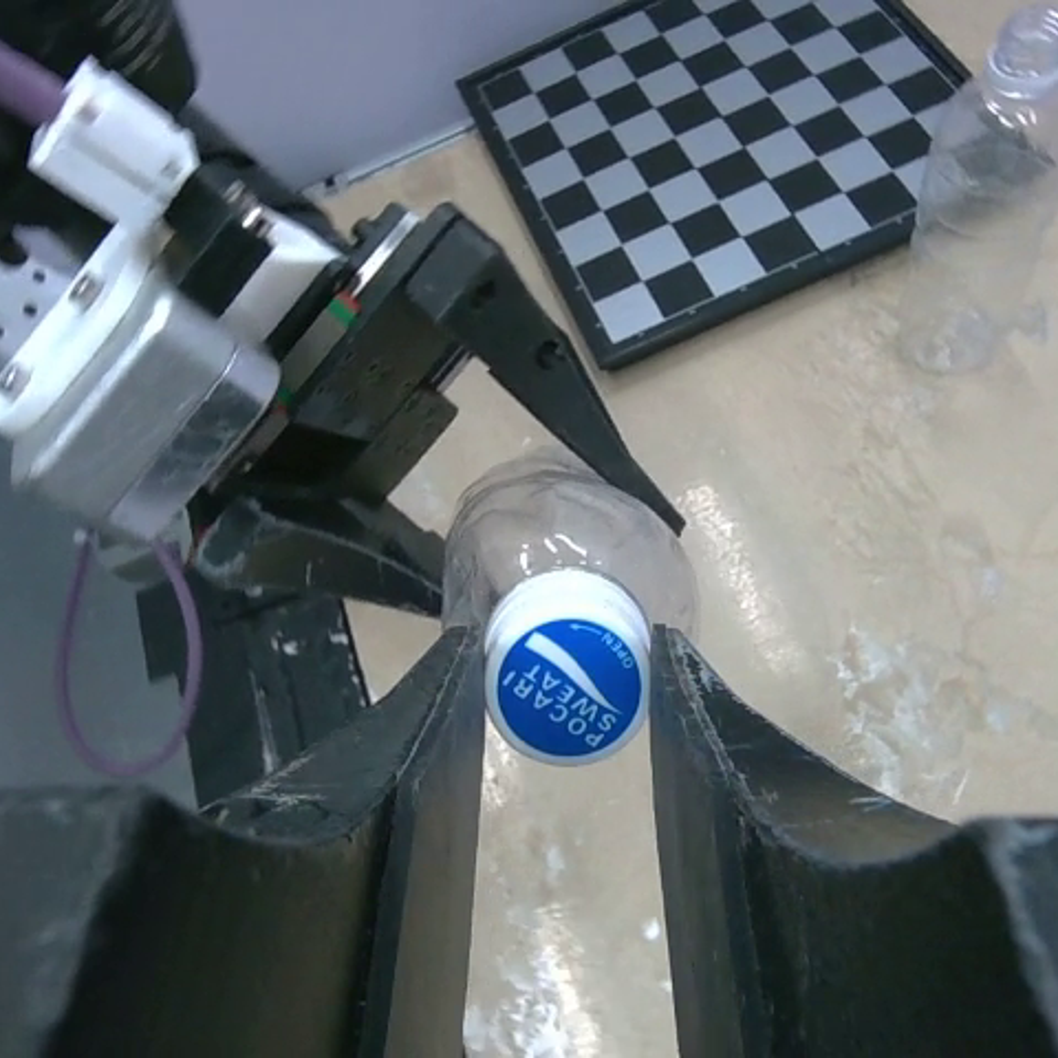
**Question:** Depth to the blue bottle cap at (567, 638), please. I need it in m. Answer in JSON.
**Answer:** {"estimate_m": 0.139}

**Question:** What's the blue bottle cap at (567, 638)'s width in m? Answer in JSON.
**Answer:** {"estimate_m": 0.025}

